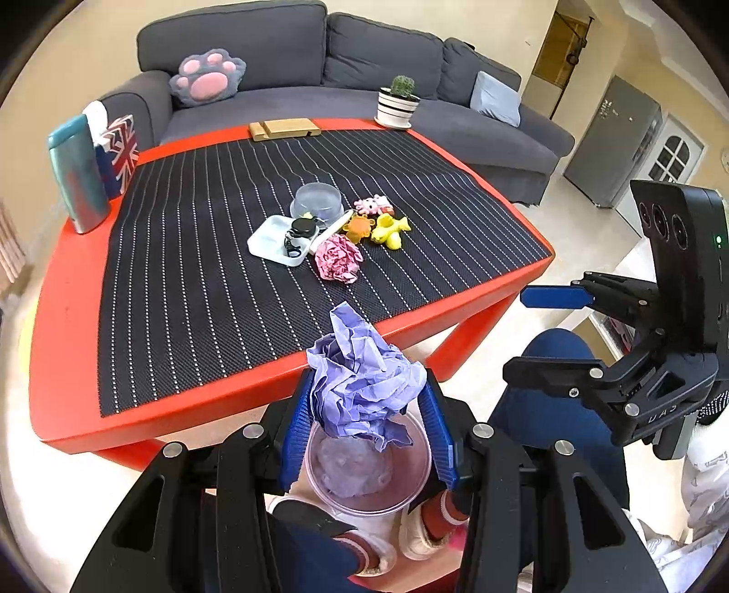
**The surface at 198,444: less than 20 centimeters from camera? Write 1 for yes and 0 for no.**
0

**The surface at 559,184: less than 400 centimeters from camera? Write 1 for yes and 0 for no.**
1

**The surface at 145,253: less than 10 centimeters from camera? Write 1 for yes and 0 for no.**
0

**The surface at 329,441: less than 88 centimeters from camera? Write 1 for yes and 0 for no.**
1

